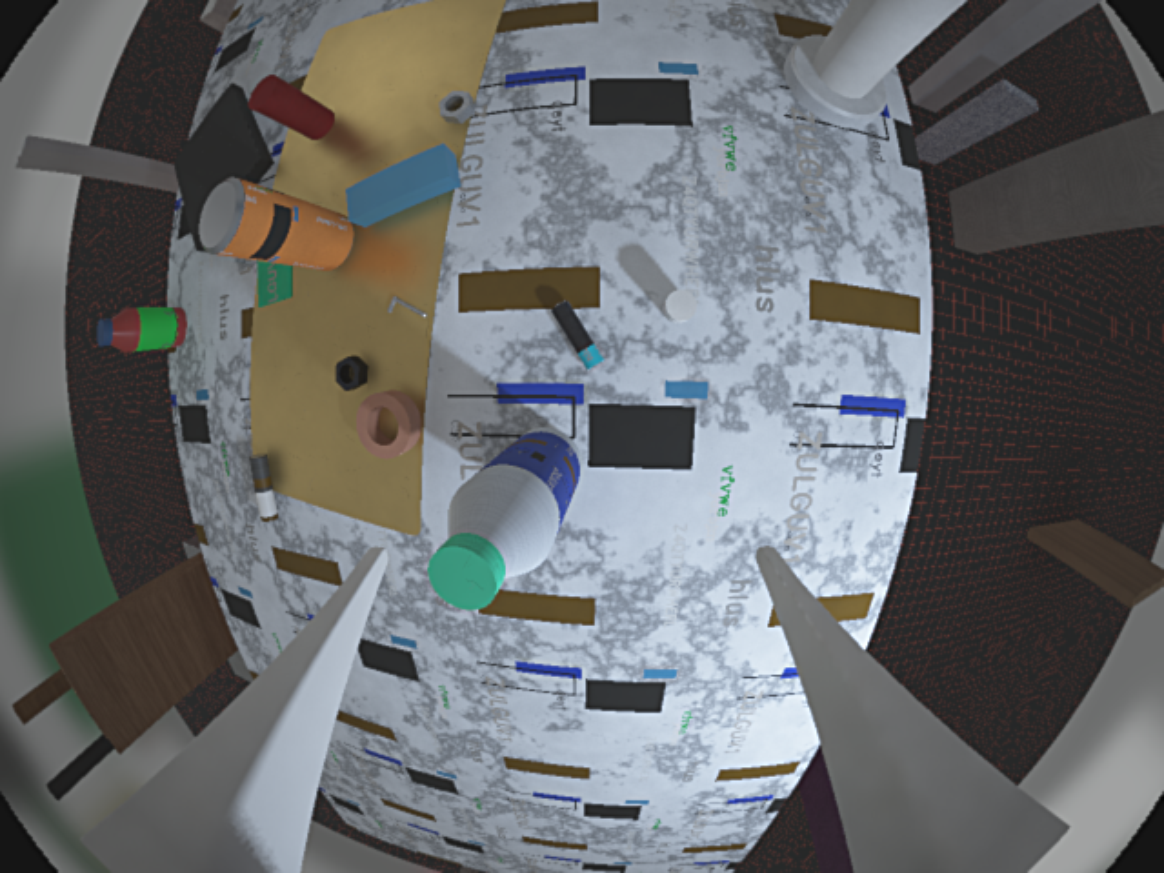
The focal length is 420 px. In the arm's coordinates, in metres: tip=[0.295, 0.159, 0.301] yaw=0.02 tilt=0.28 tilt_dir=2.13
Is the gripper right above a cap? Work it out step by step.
Cap: pixel (679, 306)
Going straight down, the gripper lands at: (614, 415)
Gap right in the image ≈ 0.043 m
Gap up in the image ≈ 0.077 m
Image right, in the arm's axes = (cos(yaw), sin(yaw)) = (cos(0.02), sin(0.02)) = (1.000, 0.020)
Image up, in the arm's axes = (-sin(yaw), cos(yaw)) = (-0.020, 1.000)
Move = gap right × image right + gap up × image up = 0.043 × (1.000, 0.020) + 0.077 × (-0.020, 1.000) = (0.041, 0.078) m
Goal = tip + move = (0.295, 0.159) + (0.041, 0.078) = (0.336, 0.237) m
Length of the move = √(0.041² + 0.078²) = 0.088 m
Lined up (within 0.02 m)? 0.088 ≥ 0.02, so no
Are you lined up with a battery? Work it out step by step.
Battery: pixel (577, 335)
Going straight down, the gripper lands at: (614, 415)
Gap right in the image ≈ -0.026 m
Gap up in the image ≈ 0.058 m
Image right, in the arm's axes = (cos(yaw), sin(yaw)) = (cos(0.02), sin(0.02)) = (1.000, 0.020)
Image up, in the arm's axes = (-sin(yaw), cos(yaw)) = (-0.020, 1.000)
Move = gap right × image right + gap up × image up = -0.026 × (1.000, 0.020) + 0.058 × (-0.020, 1.000) = (-0.027, 0.057) m
Goal = tip + move = (0.295, 0.159) + (-0.027, 0.057) = (0.268, 0.216) m
Length of the move = √((-0.027)² + 0.057²) = 0.063 m
Lined up (within 0.02 m)? 0.063 ≥ 0.02, so no
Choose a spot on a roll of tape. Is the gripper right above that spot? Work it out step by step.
Roll of tape: pixel (373, 426)
Going straight down, the gripper lands at: (614, 415)
Gap right in the image ≈ -0.197 m
Gap up in the image ≈ -0.012 m
Image right, in the arm's axes = (cos(yaw), sin(yaw)) = (cos(0.02), sin(0.02)) = (1.000, 0.020)
Image up, in the arm's axes = (-sin(yaw), cos(yaw)) = (-0.020, 1.000)
Move = gap right × image right + gap up × image up = -0.197 × (1.000, 0.020) + (-0.012) × (-0.020, 1.000) = (-0.197, -0.016) m
Goal = tip + move = (0.295, 0.159) + (-0.197, -0.016) = (0.098, 0.143) m
Length of the move = √((-0.197)² + (-0.016)²) = 0.198 m
Lined up (within 0.02 m)? 0.198 ≥ 0.02, so no
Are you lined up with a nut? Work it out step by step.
Nut: pixel (344, 373)
Going straight down, the gripper lands at: (614, 415)
Gap right in the image ≈ -0.227 m
Gap up in the image ≈ 0.033 m
Image right, in the arm's axes = (cos(yaw), sin(yaw)) = (cos(0.02), sin(0.02)) = (1.000, 0.020)
Image up, in the arm's axes = (-sin(yaw), cos(yaw)) = (-0.020, 1.000)
Move = gap right × image right + gap up × image up = -0.227 × (1.000, 0.020) + 0.033 × (-0.020, 1.000) = (-0.228, 0.028) m
Goal = tip + move = (0.295, 0.159) + (-0.228, 0.028) = (0.067, 0.187) m
Length of the move = √((-0.228)² + 0.028²) = 0.230 m
Lined up (within 0.02 m)? 0.230 ≥ 0.02, so no
